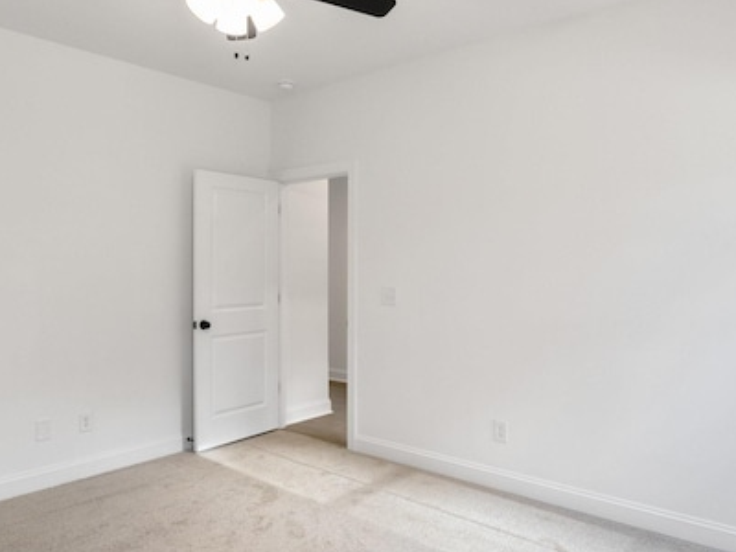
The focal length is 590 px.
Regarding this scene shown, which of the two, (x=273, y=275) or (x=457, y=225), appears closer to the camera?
(x=457, y=225)

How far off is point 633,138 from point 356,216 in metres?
1.87

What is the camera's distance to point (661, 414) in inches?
115

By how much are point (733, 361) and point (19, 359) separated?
3.76 metres

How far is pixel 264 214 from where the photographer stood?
4.57 meters

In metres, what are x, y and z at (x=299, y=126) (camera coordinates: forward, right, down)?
(4.57, -0.54, -1.17)

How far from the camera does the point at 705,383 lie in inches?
110

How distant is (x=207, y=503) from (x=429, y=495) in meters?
1.24

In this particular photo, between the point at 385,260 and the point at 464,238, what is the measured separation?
2.06 ft

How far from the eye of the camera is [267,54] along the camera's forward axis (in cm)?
369

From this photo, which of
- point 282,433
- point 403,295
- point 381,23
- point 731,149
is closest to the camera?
point 731,149

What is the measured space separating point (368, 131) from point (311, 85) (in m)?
0.65

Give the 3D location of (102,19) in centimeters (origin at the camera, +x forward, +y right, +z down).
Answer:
(315, -143, -138)

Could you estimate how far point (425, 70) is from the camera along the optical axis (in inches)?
148

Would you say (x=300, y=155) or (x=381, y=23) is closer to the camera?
(x=381, y=23)

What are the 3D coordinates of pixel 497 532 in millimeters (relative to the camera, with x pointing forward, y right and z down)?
(2915, 638, 1259)

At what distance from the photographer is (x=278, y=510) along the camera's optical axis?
3154mm

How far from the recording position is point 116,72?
12.5 feet

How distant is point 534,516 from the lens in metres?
3.11

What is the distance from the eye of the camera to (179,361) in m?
4.20

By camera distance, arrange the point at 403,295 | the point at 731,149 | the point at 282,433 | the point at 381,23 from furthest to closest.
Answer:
the point at 282,433 > the point at 403,295 > the point at 381,23 > the point at 731,149

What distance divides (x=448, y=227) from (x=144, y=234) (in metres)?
2.04
